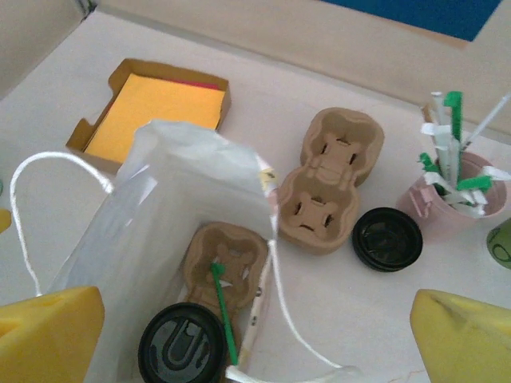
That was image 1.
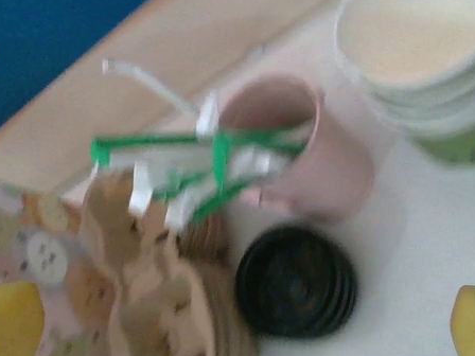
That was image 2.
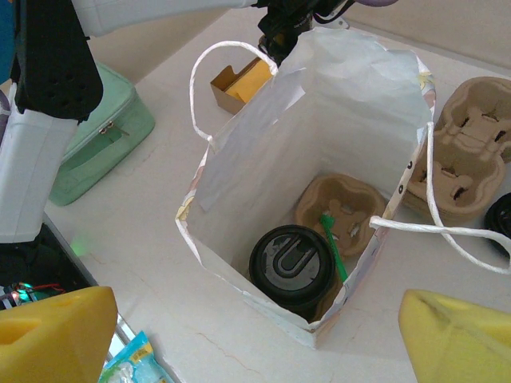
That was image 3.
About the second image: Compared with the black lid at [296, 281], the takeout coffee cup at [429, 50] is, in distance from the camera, closer.
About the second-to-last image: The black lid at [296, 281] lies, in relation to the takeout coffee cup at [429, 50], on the left side of it in the image.
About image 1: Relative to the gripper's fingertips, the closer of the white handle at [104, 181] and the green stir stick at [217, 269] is the white handle.
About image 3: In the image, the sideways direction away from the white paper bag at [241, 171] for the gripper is right.
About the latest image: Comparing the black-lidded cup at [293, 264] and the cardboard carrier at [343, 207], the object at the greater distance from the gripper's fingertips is the cardboard carrier.
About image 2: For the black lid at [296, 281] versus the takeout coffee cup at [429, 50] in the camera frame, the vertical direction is down.
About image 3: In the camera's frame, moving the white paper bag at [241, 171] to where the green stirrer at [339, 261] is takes 10.4 centimeters right, 9.4 centimeters down and 5.5 centimeters forward.
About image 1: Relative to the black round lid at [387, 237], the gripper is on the left.
